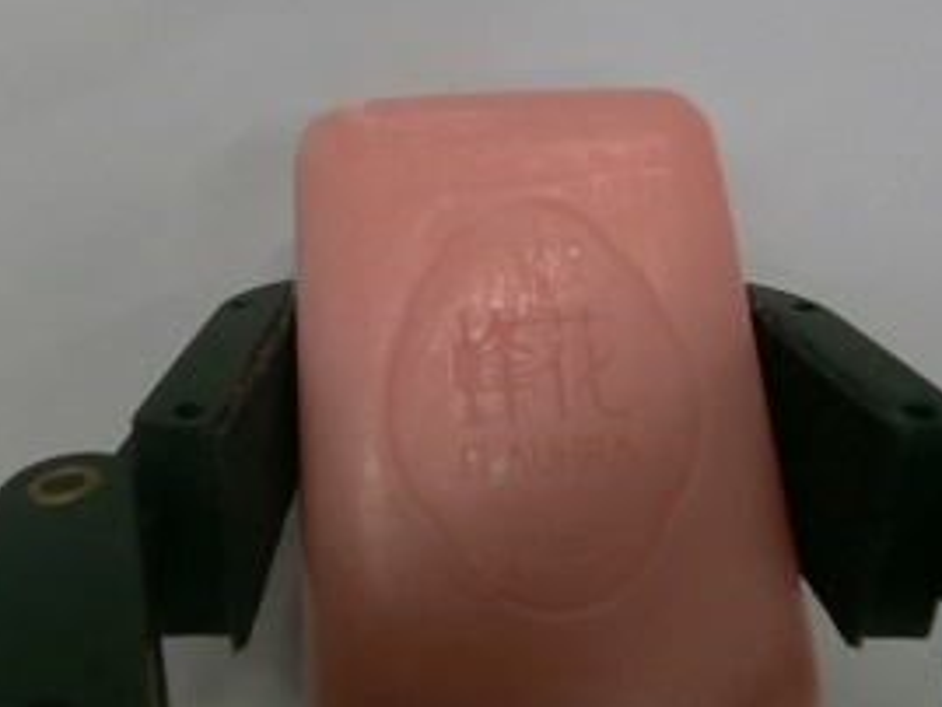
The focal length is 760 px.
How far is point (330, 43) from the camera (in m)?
0.12
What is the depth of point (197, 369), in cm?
7.6
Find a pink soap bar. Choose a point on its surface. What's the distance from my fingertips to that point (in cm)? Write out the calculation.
Where the fingertips would meet: at (499, 344), depth ≈ 11.4 cm
Pink soap bar: at (551, 558), depth ≈ 7.4 cm
Forward = object depth - fingertip depth = 7.4 - 11.4 = -4.0 cm
Right of the fingertips ≈ 0.2 cm
Down from the fingertips ≈ 1.8 cm
Total distance = √(forward² + right² + down²) = √((-4.0)² + 0.2² + 1.8²) = 4.4 cm
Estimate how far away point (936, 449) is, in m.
0.07
